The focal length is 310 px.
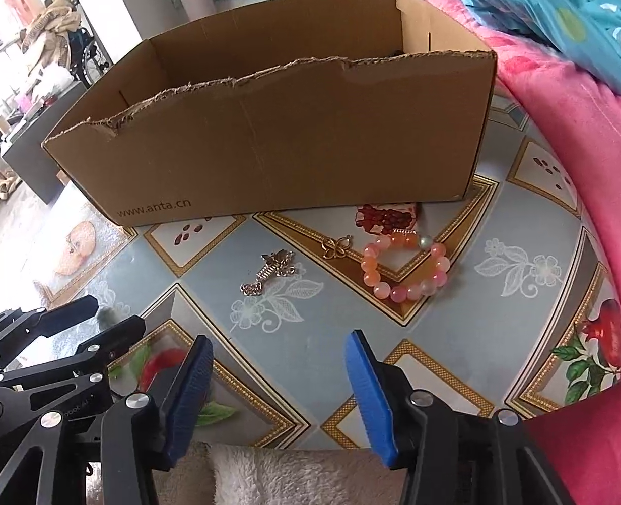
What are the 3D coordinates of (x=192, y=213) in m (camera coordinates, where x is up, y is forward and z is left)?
(0.031, 0.230, 0.093)

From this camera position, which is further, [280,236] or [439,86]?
[280,236]

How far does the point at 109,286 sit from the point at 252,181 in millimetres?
148

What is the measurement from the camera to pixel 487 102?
136 millimetres

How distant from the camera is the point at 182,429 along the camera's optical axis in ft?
0.231

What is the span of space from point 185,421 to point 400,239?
16.0cm

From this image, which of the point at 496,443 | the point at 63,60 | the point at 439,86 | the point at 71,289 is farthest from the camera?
the point at 63,60

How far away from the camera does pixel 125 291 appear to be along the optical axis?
0.210 meters

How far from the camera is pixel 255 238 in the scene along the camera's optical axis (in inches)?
8.59

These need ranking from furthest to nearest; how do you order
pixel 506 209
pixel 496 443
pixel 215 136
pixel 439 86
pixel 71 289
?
pixel 71 289 > pixel 506 209 > pixel 215 136 > pixel 439 86 > pixel 496 443

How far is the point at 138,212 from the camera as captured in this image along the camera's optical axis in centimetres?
22.8

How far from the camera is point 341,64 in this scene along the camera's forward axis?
128mm

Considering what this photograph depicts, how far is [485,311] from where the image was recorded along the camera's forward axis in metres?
0.161

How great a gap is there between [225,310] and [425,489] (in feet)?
0.540

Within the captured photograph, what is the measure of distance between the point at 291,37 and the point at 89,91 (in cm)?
22.1

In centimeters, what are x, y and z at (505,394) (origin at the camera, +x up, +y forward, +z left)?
(-7.5, 13.2, -10.9)

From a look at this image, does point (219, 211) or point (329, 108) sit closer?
point (329, 108)

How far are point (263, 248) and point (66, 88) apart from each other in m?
1.695

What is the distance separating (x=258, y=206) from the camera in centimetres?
22.3

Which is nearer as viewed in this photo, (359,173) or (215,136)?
(215,136)

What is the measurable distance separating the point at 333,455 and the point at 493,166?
229mm

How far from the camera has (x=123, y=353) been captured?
6.12 inches

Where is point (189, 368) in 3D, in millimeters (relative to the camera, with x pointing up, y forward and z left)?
(-37, 89, 38)
